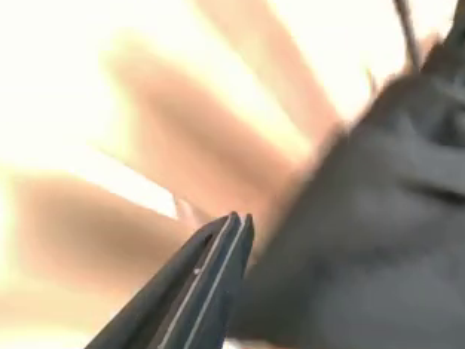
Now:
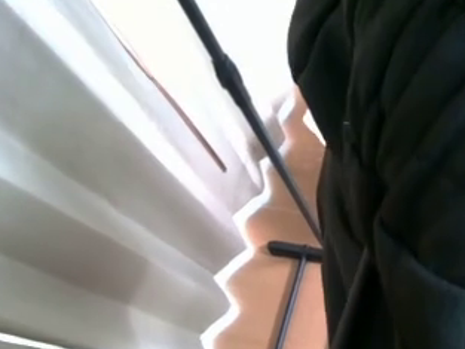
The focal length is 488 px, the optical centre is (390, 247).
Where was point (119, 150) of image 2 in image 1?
[273, 42]
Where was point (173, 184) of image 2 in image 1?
[316, 85]
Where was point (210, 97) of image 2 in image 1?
out of view
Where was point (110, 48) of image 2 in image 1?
out of view
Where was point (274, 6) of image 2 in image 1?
out of view
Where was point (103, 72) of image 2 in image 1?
out of view
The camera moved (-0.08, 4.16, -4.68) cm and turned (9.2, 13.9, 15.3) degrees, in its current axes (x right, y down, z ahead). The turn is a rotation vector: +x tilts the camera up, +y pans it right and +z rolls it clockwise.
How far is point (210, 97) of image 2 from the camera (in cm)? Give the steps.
Match in image 1: out of view, so can't triangulate
Depth ≈ 123.1 cm
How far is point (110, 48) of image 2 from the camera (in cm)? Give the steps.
Match in image 1: out of view, so can't triangulate
Depth ≈ 91.7 cm
